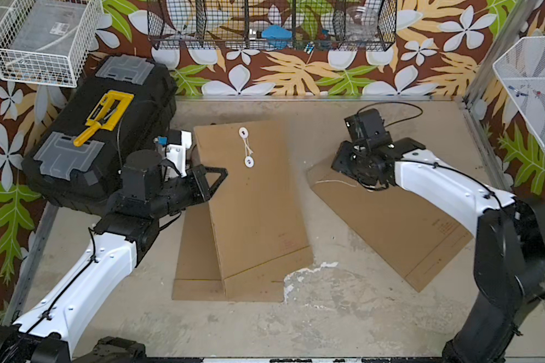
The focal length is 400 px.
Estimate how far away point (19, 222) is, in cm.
92.3
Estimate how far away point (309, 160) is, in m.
1.079
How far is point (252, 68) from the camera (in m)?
1.185
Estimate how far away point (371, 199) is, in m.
1.017
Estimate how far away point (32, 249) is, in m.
0.980
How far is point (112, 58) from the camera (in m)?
1.076
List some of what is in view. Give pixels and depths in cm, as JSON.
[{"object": "black yellow toolbox", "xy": [93, 159], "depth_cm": 86.6}]
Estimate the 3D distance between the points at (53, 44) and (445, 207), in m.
0.797
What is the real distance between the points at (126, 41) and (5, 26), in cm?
33.3
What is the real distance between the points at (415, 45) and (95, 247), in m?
0.955
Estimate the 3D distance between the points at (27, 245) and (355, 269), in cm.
78.1
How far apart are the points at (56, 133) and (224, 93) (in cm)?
51.8
